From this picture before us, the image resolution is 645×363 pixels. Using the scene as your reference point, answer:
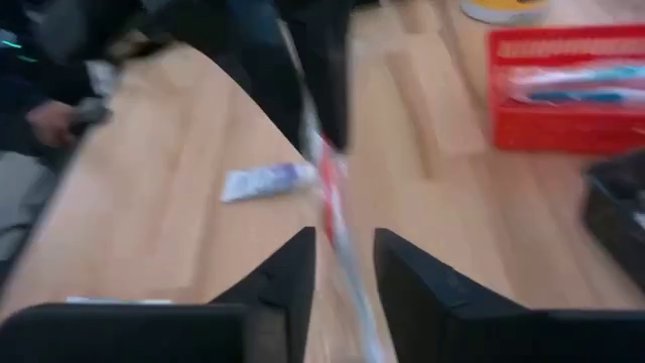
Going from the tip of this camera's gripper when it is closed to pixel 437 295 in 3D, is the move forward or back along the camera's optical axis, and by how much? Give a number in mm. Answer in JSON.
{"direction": "back", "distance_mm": 45}

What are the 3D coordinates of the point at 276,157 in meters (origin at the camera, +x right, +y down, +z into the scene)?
(-0.045, -0.027, 0.342)

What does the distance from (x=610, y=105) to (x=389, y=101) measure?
0.614ft

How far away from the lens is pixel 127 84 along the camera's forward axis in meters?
0.482

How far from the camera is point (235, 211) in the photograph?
1.025ft

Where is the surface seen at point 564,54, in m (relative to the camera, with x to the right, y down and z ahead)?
(0.231, -0.121, 0.306)

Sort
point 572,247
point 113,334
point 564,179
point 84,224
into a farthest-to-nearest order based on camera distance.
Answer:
1. point 84,224
2. point 564,179
3. point 572,247
4. point 113,334

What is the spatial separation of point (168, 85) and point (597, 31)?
0.489 m

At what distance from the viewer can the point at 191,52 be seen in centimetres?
49.9

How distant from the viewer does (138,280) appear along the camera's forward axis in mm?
288

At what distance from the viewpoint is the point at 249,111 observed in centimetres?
39.3

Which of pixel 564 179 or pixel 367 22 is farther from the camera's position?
pixel 367 22

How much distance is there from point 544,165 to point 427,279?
0.893 ft

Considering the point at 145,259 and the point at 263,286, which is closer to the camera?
the point at 263,286

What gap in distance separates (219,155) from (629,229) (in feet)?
1.129

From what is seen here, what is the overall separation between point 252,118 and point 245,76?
0.884ft

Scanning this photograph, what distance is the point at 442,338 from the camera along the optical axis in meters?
0.062

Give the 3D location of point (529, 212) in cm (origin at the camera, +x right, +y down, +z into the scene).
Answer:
(16.7, 2.3, 25.9)

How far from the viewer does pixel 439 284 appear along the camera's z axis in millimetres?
68

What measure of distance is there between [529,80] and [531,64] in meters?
0.036

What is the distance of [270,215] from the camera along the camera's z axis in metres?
0.303

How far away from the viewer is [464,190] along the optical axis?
281 mm

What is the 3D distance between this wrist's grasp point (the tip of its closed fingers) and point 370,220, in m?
0.175

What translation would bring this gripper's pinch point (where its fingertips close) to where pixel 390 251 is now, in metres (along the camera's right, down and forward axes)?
(0.008, 0.000, -0.021)

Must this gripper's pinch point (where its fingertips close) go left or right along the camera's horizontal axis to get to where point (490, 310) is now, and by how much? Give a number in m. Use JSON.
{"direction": "right", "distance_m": 0.020}

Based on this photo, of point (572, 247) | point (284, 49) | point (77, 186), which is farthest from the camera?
point (77, 186)
